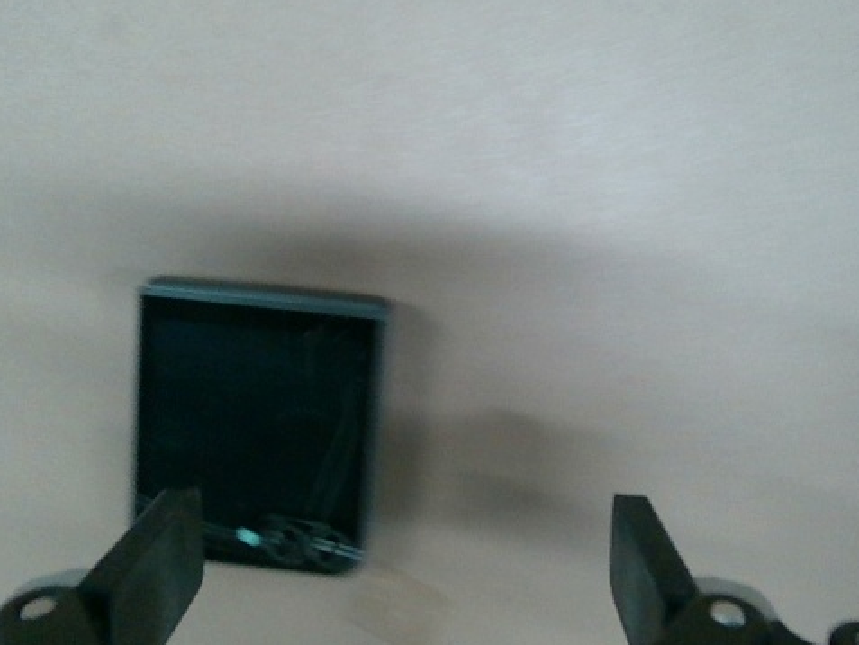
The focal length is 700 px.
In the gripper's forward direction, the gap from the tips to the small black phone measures 3.9 cm.
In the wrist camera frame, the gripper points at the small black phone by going up.
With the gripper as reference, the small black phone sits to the left.
